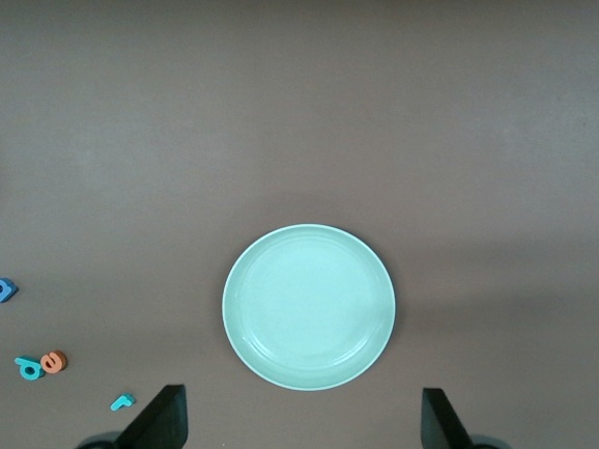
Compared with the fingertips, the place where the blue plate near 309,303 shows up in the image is higher.
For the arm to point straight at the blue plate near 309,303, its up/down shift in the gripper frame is 1.6 inches down.
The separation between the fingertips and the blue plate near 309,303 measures 12.5 inches.
